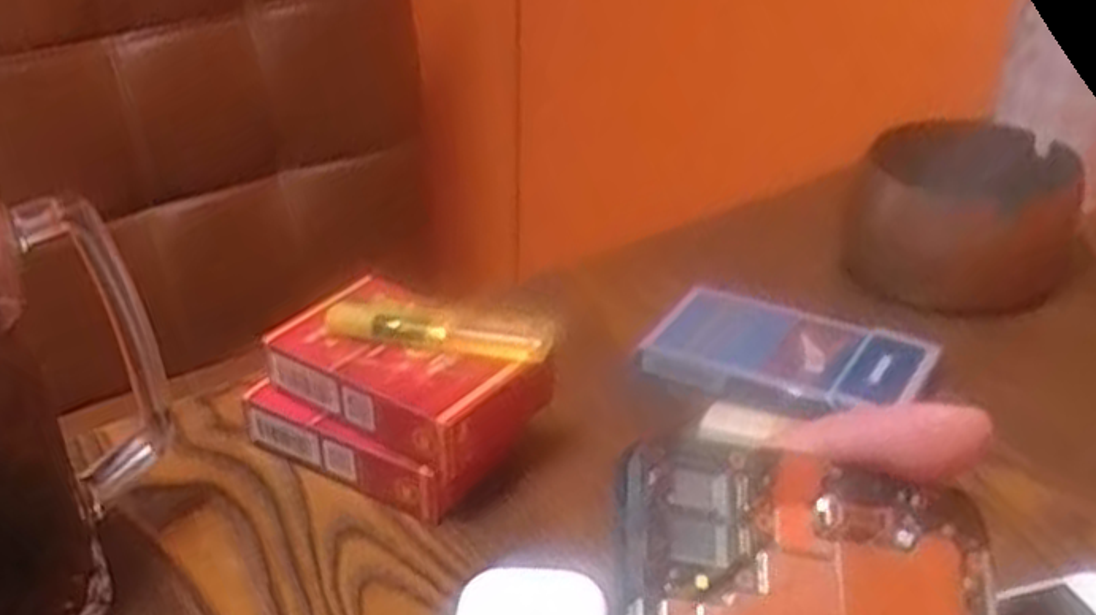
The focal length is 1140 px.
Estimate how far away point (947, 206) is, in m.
0.46
